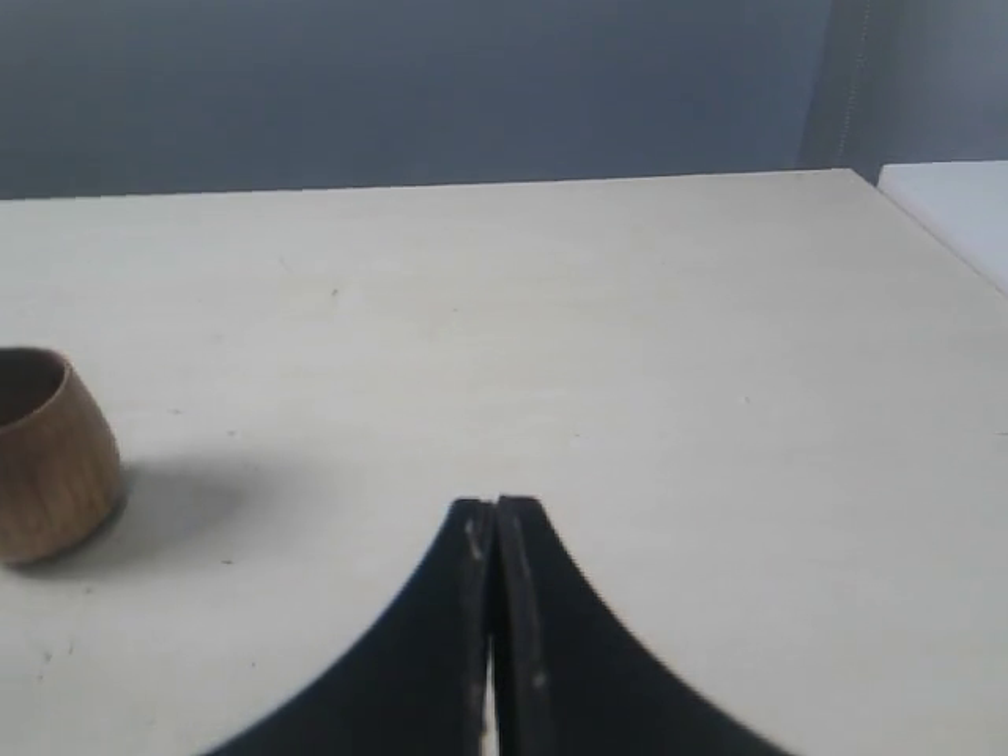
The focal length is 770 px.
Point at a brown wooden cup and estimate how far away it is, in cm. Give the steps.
Location: (60, 479)
Edges: (60, 356), (60, 550)
Apparent size = 550 - 356 = 194 px
Physical size ≈ 8.1 cm
Depth = focal length × physical size / apparent size = 770 × 8.1 / 194 = 32.1 cm
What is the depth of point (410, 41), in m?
0.842
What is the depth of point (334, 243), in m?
0.588
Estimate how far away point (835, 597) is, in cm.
32.1
